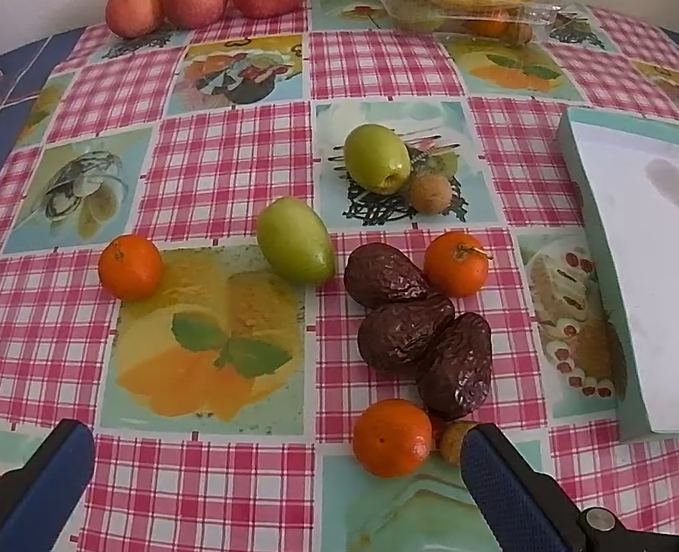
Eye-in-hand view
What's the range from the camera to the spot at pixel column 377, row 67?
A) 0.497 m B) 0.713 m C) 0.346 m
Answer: C
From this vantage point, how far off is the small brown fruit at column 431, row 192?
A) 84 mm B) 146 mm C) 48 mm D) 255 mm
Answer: D
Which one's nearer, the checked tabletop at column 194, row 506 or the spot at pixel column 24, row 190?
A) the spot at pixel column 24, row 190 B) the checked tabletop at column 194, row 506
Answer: B
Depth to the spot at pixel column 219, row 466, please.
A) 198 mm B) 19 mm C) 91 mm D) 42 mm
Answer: A
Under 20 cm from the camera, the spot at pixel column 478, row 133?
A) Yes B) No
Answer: B
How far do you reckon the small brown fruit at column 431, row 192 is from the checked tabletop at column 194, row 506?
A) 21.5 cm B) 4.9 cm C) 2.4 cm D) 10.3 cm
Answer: A
